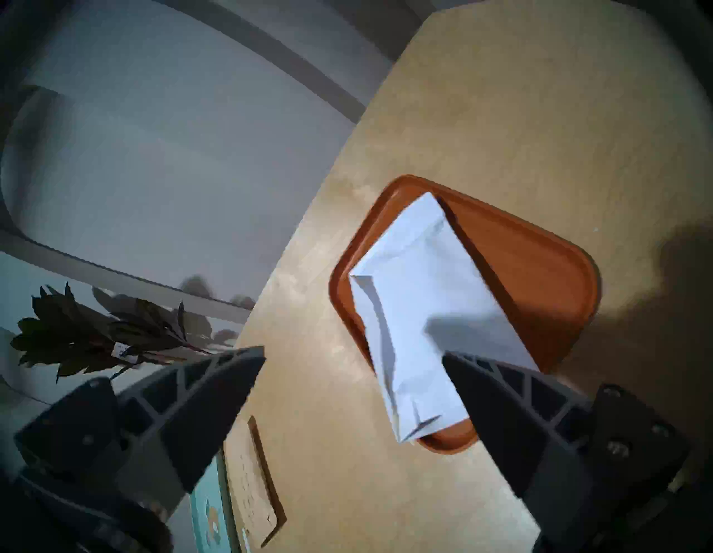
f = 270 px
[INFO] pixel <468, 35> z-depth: 29.4cm
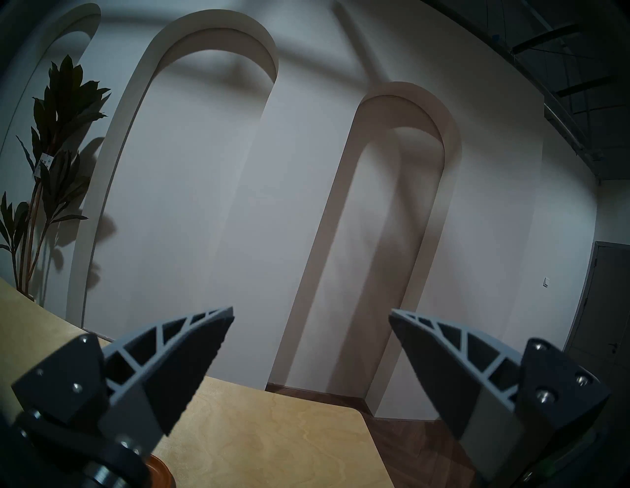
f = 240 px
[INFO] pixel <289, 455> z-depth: 29.5cm
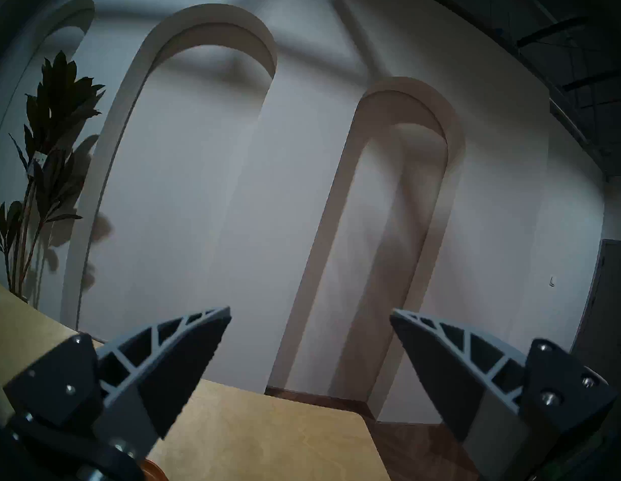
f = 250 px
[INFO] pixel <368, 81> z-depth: 136.8cm
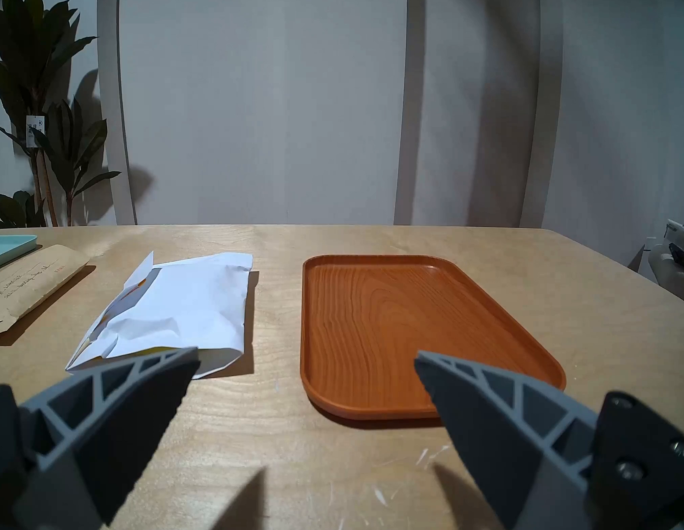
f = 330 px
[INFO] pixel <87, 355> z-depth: 18.2cm
